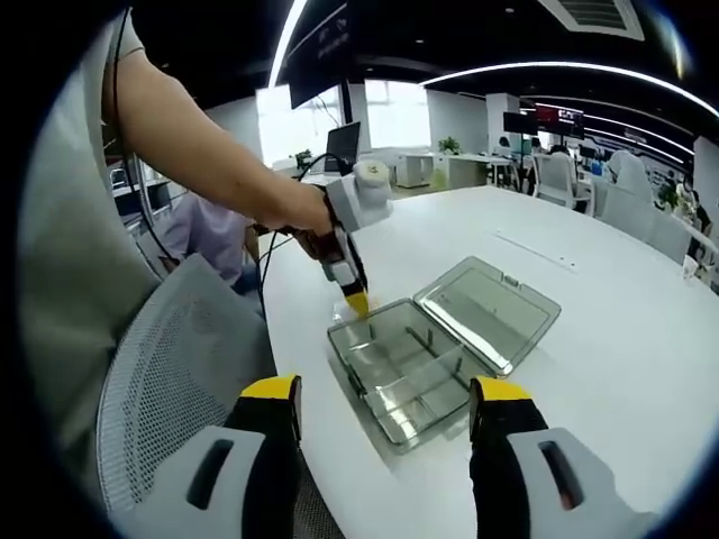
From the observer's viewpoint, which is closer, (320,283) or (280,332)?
(280,332)

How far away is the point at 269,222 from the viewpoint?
0.815ft

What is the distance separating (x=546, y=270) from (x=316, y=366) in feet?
1.570

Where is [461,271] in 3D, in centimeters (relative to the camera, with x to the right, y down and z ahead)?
(12.1, -0.3, 33.3)

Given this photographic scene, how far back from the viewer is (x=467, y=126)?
15.587 ft

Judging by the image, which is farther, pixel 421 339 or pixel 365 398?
pixel 421 339

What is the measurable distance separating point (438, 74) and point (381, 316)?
5540mm

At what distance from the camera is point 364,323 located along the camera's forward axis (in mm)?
292

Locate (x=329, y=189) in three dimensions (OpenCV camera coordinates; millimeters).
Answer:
(-57, -97, 257)

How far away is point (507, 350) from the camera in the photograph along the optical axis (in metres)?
0.219

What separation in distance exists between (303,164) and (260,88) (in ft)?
7.297

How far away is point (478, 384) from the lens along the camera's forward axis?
0.092 meters

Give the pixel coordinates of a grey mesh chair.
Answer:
(167,387)

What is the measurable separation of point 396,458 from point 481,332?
0.167 metres

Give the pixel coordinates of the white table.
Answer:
[612, 348]

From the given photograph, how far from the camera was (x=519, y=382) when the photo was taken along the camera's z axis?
8.75 inches

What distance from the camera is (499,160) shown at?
3.268 meters

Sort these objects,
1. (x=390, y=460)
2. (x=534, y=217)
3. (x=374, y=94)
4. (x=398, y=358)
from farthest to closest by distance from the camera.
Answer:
1. (x=374, y=94)
2. (x=534, y=217)
3. (x=398, y=358)
4. (x=390, y=460)

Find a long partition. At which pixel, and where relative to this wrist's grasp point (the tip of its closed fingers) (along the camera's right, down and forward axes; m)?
[427, 378], offset (0.040, 0.055, 0.100)

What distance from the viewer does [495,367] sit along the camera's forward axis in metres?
0.208
